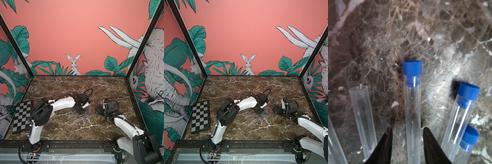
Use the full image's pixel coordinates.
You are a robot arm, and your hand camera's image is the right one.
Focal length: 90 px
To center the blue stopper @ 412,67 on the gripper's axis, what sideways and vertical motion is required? The offset is 0.4 centimeters right and 6.4 centimeters up.
